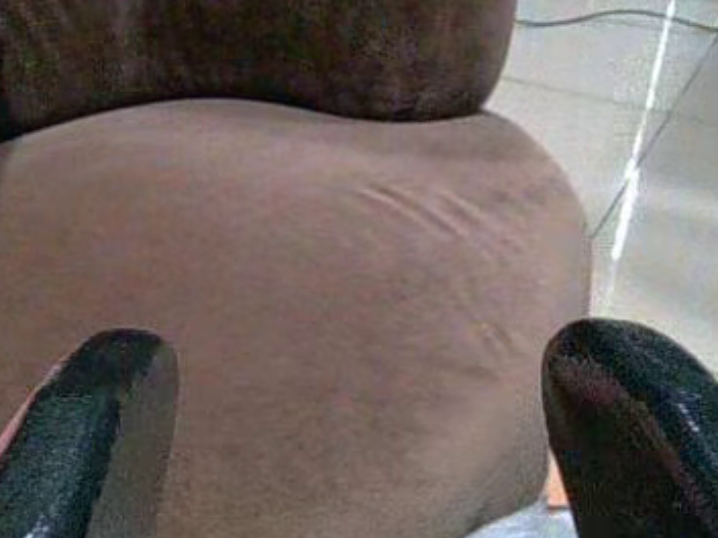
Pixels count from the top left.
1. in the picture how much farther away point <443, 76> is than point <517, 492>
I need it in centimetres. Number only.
21.9
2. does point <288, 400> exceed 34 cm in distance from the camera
Yes
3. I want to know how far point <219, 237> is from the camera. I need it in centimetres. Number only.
54.8
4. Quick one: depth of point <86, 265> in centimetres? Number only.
52.7
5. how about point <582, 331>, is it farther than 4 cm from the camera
Yes
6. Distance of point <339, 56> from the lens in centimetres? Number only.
69.6
